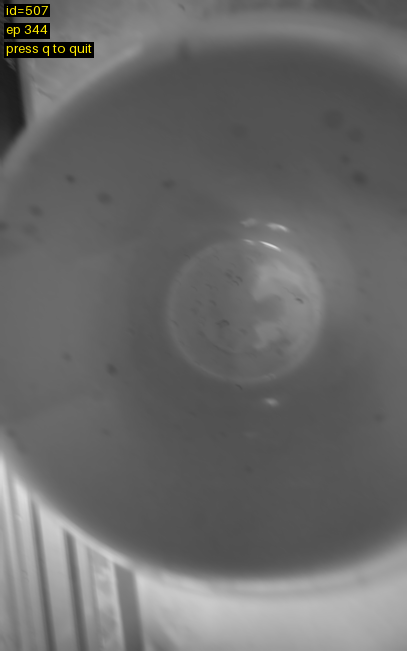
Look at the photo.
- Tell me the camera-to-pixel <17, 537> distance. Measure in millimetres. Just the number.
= 182
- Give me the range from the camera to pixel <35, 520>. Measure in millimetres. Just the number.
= 177
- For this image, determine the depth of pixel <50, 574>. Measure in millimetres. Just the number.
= 176
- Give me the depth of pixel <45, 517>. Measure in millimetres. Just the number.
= 175
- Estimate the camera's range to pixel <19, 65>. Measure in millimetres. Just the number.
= 161
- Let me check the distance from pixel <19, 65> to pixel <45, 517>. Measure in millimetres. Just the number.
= 332
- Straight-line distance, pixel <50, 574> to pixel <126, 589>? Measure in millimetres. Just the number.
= 70
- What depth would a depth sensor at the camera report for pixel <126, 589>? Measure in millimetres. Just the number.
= 151
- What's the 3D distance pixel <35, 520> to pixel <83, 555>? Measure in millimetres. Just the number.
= 44
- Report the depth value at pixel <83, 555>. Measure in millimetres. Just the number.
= 167
